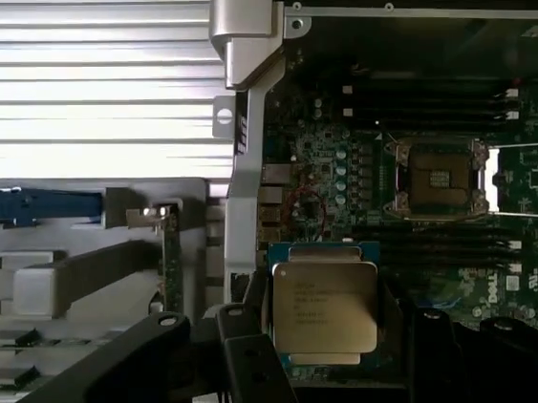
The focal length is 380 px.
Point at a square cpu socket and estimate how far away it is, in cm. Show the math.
Location: (437, 171)
Edges: (397, 178), (479, 181)
Size in pixels = √((479 − 397)² + (181 − 178)²) = 82 px
Physical size ≈ 7.5 cm
Depth = focal length × physical size / size in pixels = 380 × 7.5 / 82 = 34.8 cm
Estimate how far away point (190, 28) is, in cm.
37.8
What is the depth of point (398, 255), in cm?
34.8
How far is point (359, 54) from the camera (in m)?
0.295
